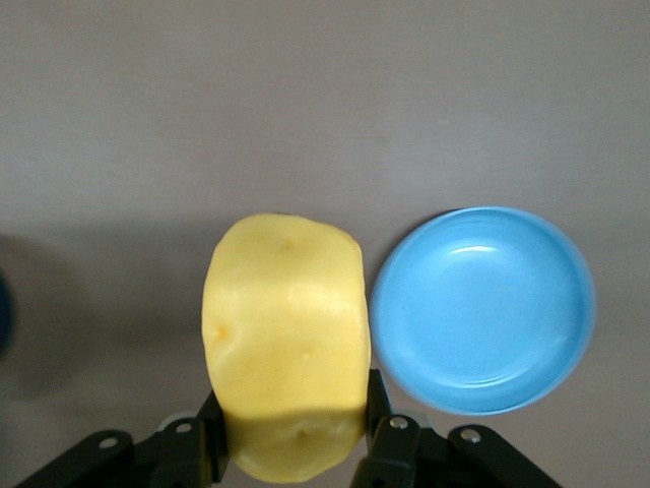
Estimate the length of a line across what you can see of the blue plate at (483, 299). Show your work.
Actual size ≈ 19.5 cm
Edges: (482, 207), (482, 414)
Apparent size = 414 - 207 = 207 px
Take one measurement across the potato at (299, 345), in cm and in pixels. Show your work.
Actual size ≈ 5.1 cm
Edges: (205, 355), (369, 338)
Apparent size = √((369 - 205)² + (355 - 338)²) = 165 px
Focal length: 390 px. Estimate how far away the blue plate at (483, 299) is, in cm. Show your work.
Distance = focal length · actual size / apparent size = 390 · 19.5 / 207 = 36.7 cm
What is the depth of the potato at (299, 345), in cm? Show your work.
Distance = focal length · actual size / apparent size = 390 · 5.1 / 165 = 12.1 cm
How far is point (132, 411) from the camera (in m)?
0.403
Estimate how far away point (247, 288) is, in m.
0.117
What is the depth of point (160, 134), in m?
0.370
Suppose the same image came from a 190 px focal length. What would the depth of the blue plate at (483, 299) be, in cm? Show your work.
Distance = focal length · actual size / apparent size = 190 · 19.5 / 207 = 17.9 cm
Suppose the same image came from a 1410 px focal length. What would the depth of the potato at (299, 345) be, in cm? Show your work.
Distance = focal length · actual size / apparent size = 1410 · 5.1 / 165 = 43.6 cm
